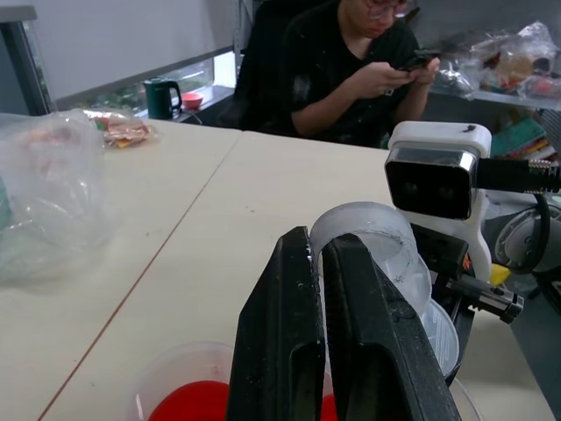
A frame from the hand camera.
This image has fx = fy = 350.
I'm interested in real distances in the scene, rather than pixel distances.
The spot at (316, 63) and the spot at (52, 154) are 745 mm apart.
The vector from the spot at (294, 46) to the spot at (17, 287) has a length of 873 mm.
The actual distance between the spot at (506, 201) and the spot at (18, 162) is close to 485 mm.
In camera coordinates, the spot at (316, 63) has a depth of 959 mm.
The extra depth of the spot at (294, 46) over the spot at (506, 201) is 708 mm.
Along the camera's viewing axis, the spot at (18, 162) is 393 mm out.
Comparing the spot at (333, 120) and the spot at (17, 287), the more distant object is the spot at (333, 120).
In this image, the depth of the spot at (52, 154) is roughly 407 mm.
